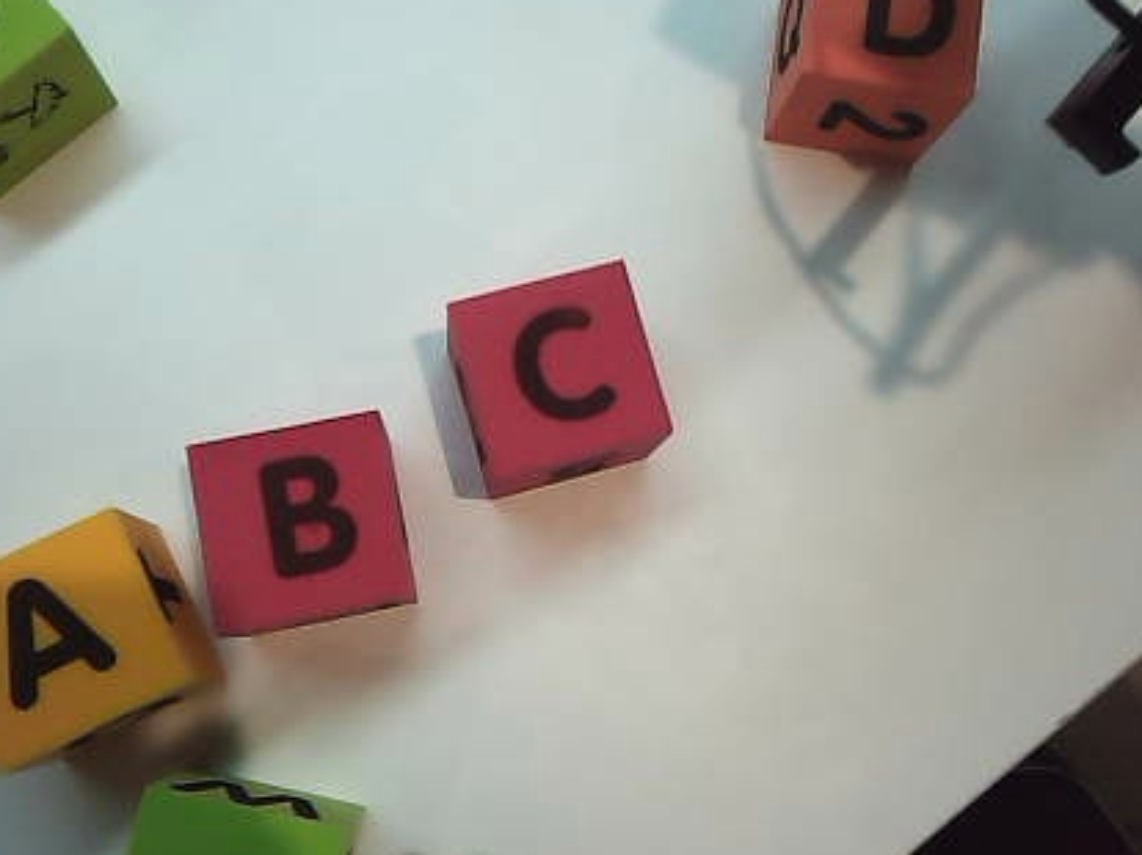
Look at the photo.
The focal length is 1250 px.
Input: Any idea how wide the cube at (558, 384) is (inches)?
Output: 2.0in
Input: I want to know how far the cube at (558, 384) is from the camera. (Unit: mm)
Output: 337mm
